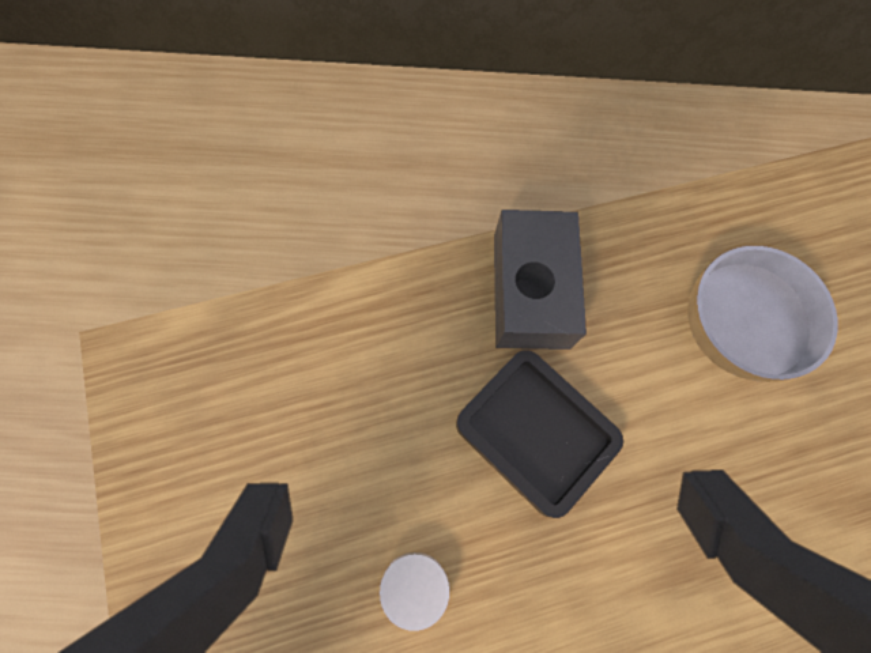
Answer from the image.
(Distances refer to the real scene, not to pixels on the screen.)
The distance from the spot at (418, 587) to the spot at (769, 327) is 0.297 m.
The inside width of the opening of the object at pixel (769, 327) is 0.089 m.
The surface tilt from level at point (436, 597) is 0°.
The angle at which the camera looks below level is 73°.
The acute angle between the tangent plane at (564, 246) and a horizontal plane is 0°.
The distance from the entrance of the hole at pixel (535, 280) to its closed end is 0.031 m.
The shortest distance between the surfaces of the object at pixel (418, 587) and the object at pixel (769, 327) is 0.226 m.
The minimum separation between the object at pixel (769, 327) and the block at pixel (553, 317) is 0.081 m.
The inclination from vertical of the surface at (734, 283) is 90°.
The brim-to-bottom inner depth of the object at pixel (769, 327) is 0.019 m.
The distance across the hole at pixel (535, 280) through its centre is 0.026 m.
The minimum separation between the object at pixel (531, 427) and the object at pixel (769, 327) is 0.084 m.
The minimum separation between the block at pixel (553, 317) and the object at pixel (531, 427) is 0.005 m.
